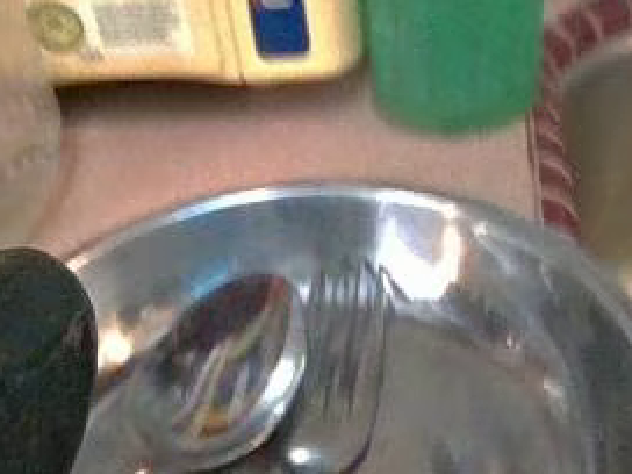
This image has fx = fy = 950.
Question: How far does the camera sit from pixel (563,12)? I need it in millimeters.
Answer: 389 millimeters

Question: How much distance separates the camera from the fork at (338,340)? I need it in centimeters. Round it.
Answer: 23 centimeters

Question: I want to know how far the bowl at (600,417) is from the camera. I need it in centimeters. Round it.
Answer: 19 centimeters

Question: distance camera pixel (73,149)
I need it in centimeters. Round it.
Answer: 34 centimeters

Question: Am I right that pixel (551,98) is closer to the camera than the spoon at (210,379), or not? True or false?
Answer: False

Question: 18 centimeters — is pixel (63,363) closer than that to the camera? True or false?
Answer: True

